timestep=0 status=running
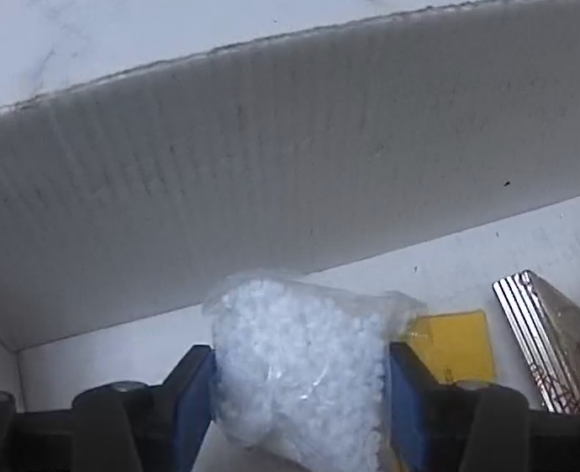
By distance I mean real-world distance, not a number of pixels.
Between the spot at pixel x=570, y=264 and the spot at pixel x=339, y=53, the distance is 5.4 inches.
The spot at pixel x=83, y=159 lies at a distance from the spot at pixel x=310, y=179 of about 2.4 inches.
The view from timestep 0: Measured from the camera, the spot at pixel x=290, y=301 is 6.4 inches away.
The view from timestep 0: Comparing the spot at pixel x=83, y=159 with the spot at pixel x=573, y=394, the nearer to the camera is the spot at pixel x=83, y=159.
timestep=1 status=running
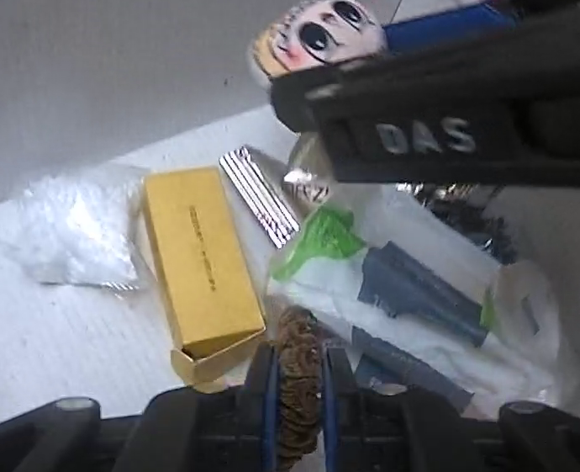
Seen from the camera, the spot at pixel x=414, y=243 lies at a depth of 9.1 inches.
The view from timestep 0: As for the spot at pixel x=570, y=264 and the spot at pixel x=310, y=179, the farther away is the spot at pixel x=570, y=264.
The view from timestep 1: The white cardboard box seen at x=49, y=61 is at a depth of 8.1 inches.
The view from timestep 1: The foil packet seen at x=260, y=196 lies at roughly 10.1 inches from the camera.
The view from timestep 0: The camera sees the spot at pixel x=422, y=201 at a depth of 7.7 inches.
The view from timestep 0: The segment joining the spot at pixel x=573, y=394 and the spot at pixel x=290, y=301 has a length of 3.5 inches.
